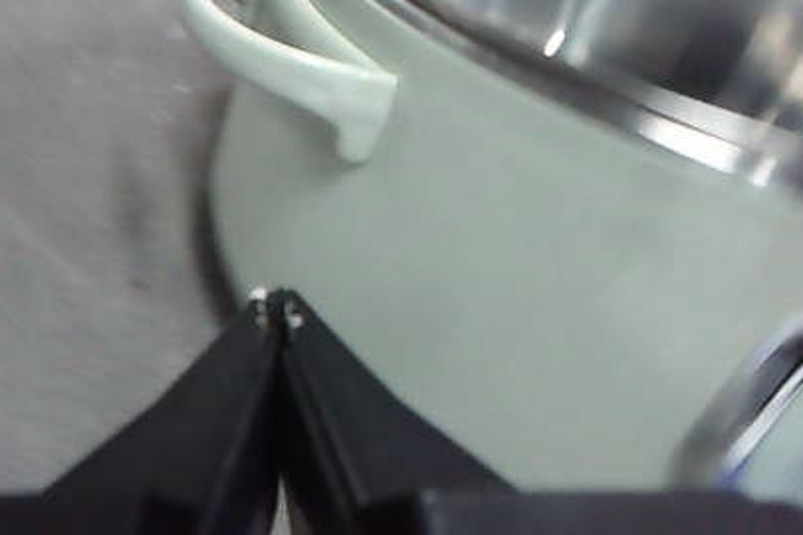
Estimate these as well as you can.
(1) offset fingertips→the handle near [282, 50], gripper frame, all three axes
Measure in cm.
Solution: right 0.1, then up 2.1, then forward 7.9
